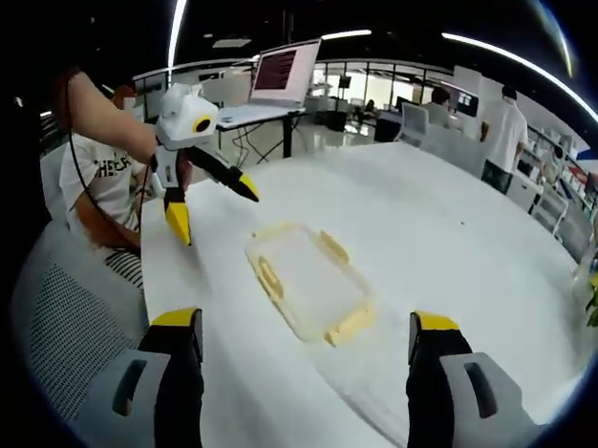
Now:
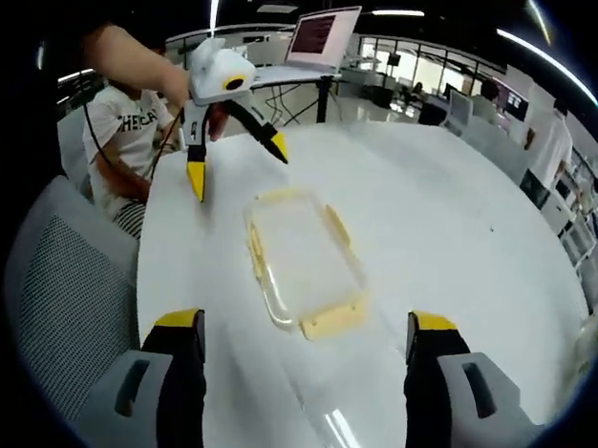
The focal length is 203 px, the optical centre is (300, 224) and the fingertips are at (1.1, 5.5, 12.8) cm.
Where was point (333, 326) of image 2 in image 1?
[354, 330]
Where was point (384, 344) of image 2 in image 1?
[400, 336]
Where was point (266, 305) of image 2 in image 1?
[288, 324]
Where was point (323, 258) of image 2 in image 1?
[328, 276]
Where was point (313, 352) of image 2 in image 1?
[341, 357]
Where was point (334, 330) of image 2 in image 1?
[355, 333]
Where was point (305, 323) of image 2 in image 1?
[330, 332]
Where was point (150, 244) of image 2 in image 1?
[156, 290]
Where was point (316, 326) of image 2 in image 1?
[340, 333]
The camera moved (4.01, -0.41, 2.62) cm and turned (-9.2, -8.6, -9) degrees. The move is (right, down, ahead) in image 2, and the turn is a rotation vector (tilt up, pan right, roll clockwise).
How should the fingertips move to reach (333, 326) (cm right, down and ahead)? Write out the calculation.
In image 1: (354, 330)
Lens distortion: noticeable, but triangulation still works here
Corrected for the turn = (354, 330) rotated by (9.2, 8.6, 9) degrees = (368, 304)
Shift in x = 368 − 333 = 35 px
Pixels from centre = 368 − 300 = 68 px
Depth = (focal length × move right − pixels from centre × move ahead) / shift = (203 × 4.01 − 68 × 2.62) / 35 = (814.03 − 178.16) / 35 = 635.87 / 35 = 18.2 cm
Right of the camera ≈ 3.3 cm
Down from the camera ≈ 10.1 cm
From the fingertips = (right, down, depth) − fingertips = (3.3, 10.1, 18.2) − (1.1, 5.5, 12.8) = (2.2, 4.6, 5.4) cm
Would the fingertips close on that exact spot? no
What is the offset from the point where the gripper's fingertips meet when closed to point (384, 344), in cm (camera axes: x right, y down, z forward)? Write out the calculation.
In image 1: (400, 336)
Lens distortion: too large to triangulate
Estimated depth ≈ 16.5 cm
Right of the camera ≈ 8.4 cm
Down from the camera ≈ 12.0 cm
From the fingertips = (right, down, depth) − fingertips = (8.4, 12.0, 16.5) − (1.1, 5.5, 12.8) = (7.3, 6.5, 3.7) cm
Would the fingertips close on that exact spot? no
